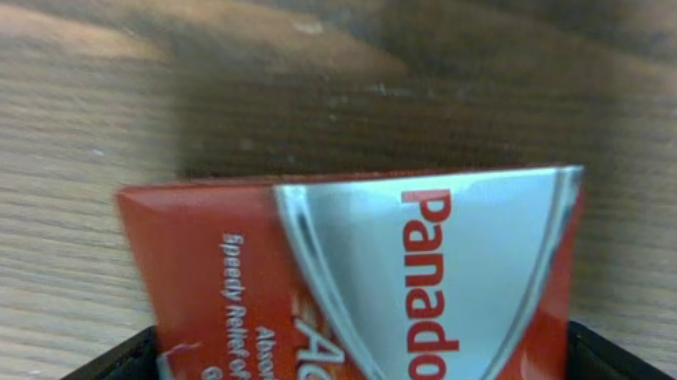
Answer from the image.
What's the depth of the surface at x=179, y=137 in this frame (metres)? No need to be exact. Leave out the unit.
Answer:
0.12
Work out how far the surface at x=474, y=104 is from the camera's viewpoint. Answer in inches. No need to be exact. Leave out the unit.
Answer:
4
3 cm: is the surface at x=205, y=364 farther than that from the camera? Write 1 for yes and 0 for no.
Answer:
1
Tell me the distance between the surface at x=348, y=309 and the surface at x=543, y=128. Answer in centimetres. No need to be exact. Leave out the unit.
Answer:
7
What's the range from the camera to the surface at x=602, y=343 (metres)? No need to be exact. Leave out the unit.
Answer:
0.08
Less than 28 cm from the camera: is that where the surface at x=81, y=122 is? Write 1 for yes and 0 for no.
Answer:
1
